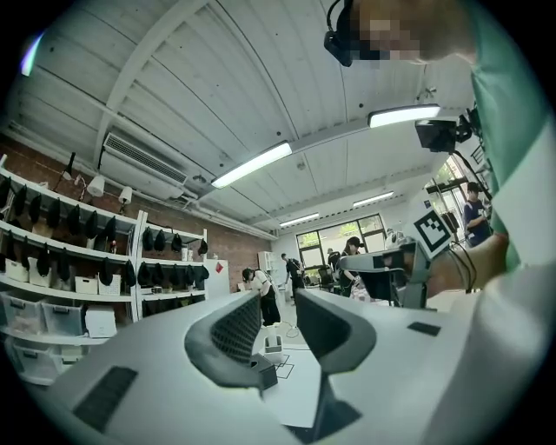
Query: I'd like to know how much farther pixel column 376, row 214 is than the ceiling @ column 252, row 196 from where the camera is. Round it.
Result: 1.3 m
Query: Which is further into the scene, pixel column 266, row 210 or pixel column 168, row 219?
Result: pixel column 266, row 210
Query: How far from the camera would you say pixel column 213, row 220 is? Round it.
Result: 2.9 m
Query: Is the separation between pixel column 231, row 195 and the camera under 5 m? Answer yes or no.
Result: yes
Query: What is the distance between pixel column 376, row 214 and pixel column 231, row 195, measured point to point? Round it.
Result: 5.1 m
